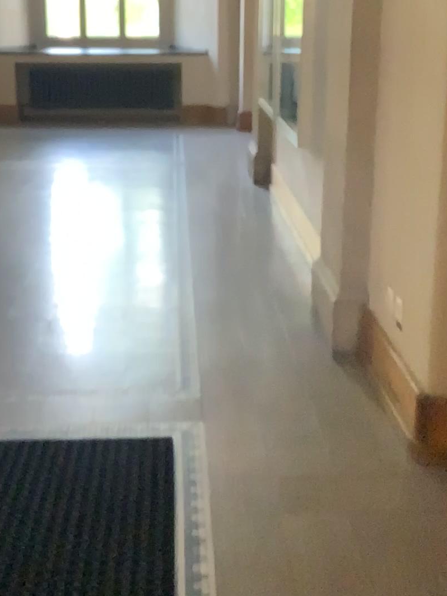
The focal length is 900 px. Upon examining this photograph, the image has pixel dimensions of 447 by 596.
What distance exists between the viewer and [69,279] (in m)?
4.76

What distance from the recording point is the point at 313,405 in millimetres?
3409

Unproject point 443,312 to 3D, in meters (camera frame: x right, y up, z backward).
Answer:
(0.70, -0.05, -2.90)

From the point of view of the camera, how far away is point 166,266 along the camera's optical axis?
496cm

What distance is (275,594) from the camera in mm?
2356

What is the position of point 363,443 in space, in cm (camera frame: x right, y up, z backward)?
(48, -49, -313)

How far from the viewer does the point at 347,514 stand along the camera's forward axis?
8.89 feet

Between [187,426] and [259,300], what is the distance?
1.36m

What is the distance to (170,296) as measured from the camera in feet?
14.9

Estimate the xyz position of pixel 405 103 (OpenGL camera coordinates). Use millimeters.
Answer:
(628, 670, -3079)

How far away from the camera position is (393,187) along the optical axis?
3.21 m

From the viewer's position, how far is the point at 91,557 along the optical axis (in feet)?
8.18

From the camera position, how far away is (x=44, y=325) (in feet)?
13.6
